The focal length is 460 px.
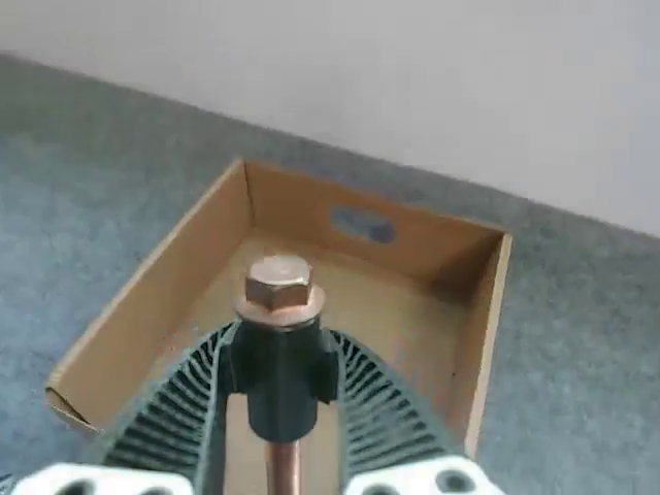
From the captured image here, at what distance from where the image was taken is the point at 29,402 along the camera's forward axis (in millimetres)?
281

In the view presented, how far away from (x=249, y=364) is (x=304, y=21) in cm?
34.7

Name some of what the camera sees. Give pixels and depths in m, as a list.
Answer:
- black sleeve (275, 382): 0.111 m

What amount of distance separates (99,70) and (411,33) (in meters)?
0.380

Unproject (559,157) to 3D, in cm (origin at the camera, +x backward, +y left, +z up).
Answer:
(-37.0, -17.6, 7.2)

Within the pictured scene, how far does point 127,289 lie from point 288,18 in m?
0.263

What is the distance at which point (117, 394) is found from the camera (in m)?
0.260

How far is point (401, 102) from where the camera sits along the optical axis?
397 millimetres

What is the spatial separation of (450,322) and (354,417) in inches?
9.70

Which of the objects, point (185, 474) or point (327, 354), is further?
point (327, 354)

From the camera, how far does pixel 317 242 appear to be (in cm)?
36.9

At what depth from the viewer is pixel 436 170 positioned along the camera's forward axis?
431mm

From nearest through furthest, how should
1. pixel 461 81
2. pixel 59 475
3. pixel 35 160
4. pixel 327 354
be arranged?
pixel 59 475, pixel 327 354, pixel 461 81, pixel 35 160

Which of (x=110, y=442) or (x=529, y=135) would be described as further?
(x=529, y=135)

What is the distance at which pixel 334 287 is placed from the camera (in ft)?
1.130

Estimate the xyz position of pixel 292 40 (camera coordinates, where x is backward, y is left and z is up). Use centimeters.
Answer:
(-40.2, 3.9, 17.8)

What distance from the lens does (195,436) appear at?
3.34 inches

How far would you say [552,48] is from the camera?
1.045ft
